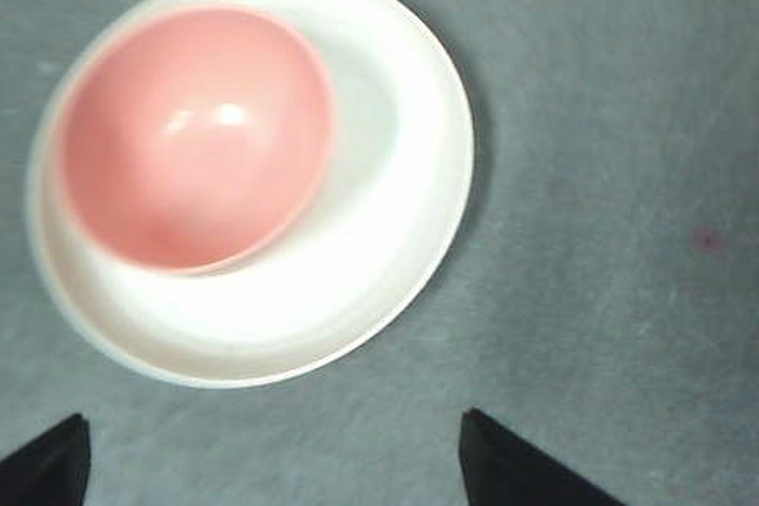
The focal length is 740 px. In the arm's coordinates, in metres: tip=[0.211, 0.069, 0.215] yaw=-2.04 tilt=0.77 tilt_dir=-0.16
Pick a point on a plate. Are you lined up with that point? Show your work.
Plate: pixel (391, 212)
Spot straight below the gripper: (406, 494)
Offset right in the picture ≈ 0.001 m
Offset up in the picture ≈ 0.123 m
Picture right, in the arm's axes = (cos(yaw), sin(yaw)) = (cos(-2.04), sin(-2.04)) = (-0.452, -0.892)
Picture up, in the arm's axes = (-sin(yaw), cos(yaw)) = (0.892, -0.452)
Move = offset right · picture right + offset up · picture up = 0.001 · (-0.452, -0.892) + 0.123 · (0.892, -0.452) = (0.109, -0.056) m
New position = tip + move = (0.211, 0.069) + (0.109, -0.056) = (0.320, 0.013) m
Length of the move = √(0.109² + (-0.056)²) = 0.123 m
Lined up (within 0.02 m)? 0.123 ≥ 0.02, so no
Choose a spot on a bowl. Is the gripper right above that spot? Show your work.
Bowl: pixel (194, 138)
Spot straight below the gripper: (406, 494)
Offset right in the picture ≈ -0.096 m
Offset up in the picture ≈ 0.171 m
Picture right, in the arm's axes = (cos(yaw), sin(yaw)) = (cos(-2.04), sin(-2.04)) = (-0.452, -0.892)
Picture up, in the arm's axes = (-sin(yaw), cos(yaw)) = (0.892, -0.452)
Move = offset right · picture right + offset up · picture up = -0.096 · (-0.452, -0.892) + 0.171 · (0.892, -0.452) = (0.196, 0.008) m
New position = tip + move = (0.211, 0.069) + (0.196, 0.008) = (0.407, 0.077) m
Length of the move = √(0.196² + 0.008²) = 0.196 m
Lined up (within 0.02 m)? 0.196 ≥ 0.02, so no
